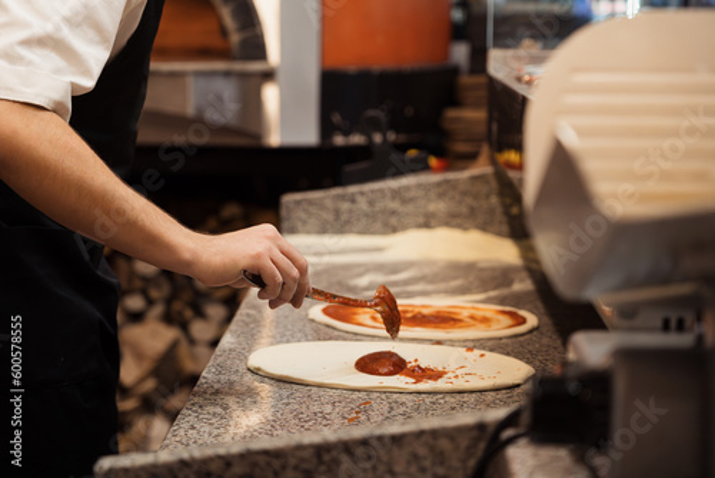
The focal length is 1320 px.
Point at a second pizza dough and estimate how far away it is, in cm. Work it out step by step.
Pixel: (431, 319)
Endpoints: (308, 314), (536, 322)
Size in pixels = √((536 - 308)² + (322 - 314)²) = 228 px
Physical size ≈ 29.2 cm
Depth = focal length · physical size / size in pixels = 1320 · 29.2 / 228 = 169.1 cm
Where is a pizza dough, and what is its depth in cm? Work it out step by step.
Pixel: (425, 355)
Endpoints: (248, 361), (531, 372)
Size in pixels = √((531 - 248)² + (372 - 361)²) = 283 px
Physical size ≈ 31.9 cm
Depth = focal length · physical size / size in pixels = 1320 · 31.9 / 283 = 148.8 cm
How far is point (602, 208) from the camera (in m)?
0.995
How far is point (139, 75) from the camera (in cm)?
157.4
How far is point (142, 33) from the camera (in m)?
1.541
